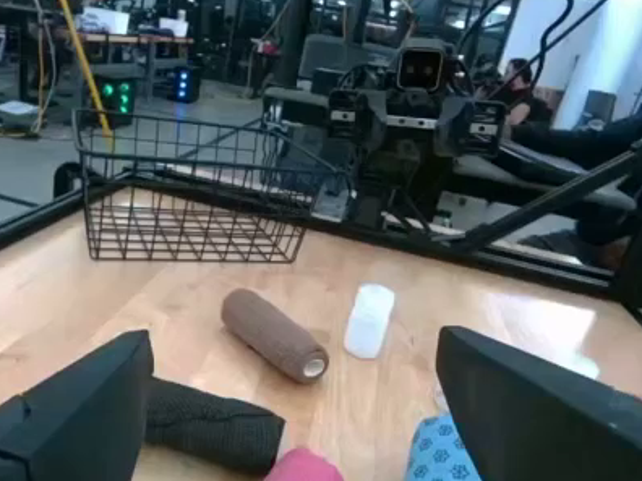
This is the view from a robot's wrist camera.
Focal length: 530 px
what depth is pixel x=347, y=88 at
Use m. 0.604 meters
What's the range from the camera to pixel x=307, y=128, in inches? 47.4 inches
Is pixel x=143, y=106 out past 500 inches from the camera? No
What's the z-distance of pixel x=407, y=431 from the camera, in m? 0.386 meters
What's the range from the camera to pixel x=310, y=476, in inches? 10.8 inches
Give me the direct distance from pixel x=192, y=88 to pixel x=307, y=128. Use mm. 4054 millimeters
